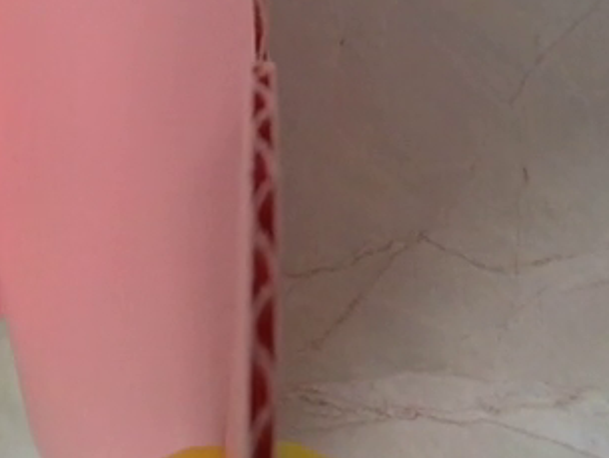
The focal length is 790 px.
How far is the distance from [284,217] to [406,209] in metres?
0.03

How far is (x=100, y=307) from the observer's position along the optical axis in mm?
148

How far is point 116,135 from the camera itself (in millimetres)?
128

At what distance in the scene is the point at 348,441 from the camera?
0.576ft

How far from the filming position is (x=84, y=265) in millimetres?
151

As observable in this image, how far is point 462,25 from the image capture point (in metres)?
0.14

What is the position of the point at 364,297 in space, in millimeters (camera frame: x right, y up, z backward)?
(12, -14, -164)

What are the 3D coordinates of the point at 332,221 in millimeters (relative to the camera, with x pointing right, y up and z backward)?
(5, 2, -164)

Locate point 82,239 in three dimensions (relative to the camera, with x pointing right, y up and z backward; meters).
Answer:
(-0.043, -0.002, -0.150)

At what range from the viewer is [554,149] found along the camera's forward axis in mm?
136

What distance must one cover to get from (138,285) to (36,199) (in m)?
0.05

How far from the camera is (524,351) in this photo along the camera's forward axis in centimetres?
14.7

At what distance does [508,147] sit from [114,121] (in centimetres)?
6.8

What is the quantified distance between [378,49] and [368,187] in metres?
0.03

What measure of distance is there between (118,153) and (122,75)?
13 mm

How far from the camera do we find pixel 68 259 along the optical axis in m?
0.16

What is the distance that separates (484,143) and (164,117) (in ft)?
0.20

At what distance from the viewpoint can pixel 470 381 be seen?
0.15m

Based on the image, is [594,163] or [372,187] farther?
[372,187]

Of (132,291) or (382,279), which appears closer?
(132,291)

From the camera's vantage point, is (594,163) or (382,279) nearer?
(594,163)
